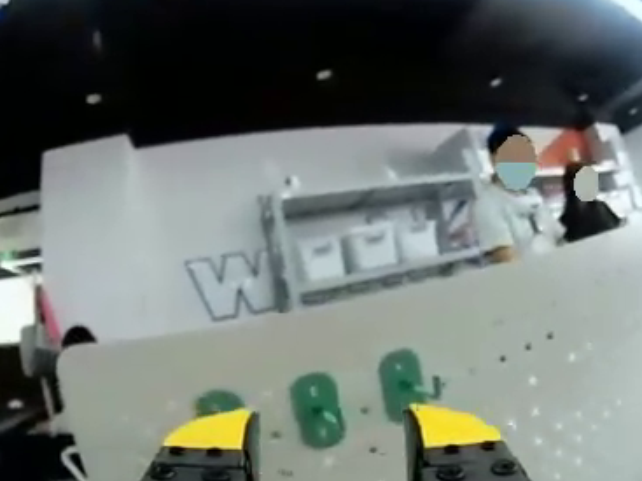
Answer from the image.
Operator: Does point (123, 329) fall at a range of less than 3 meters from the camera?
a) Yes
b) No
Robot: a
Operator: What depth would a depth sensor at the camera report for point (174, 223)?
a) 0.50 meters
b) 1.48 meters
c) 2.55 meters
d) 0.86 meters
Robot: c
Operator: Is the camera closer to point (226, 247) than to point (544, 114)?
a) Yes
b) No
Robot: a
